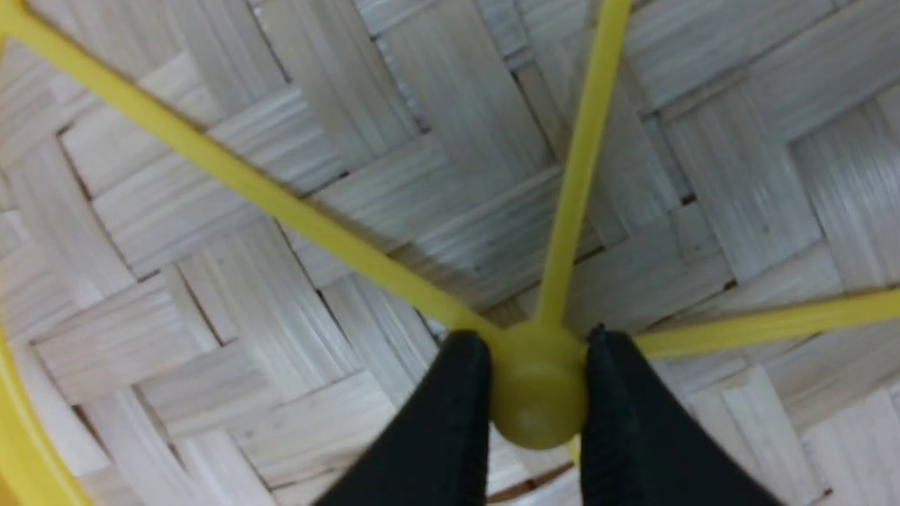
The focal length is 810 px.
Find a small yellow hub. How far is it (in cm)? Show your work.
Position in the image: (538, 351)
Edges: (538, 449), (540, 323)
Size in the image = √((540 − 538)² + (449 − 323)²) = 126 px
Physical size ≈ 1.7 cm
Distance = focal length × physical size ÷ size in the image = 810 × 1.7 ÷ 126 = 10.9 cm
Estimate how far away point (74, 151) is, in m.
0.118
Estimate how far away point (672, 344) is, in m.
0.121
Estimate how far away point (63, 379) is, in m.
0.123
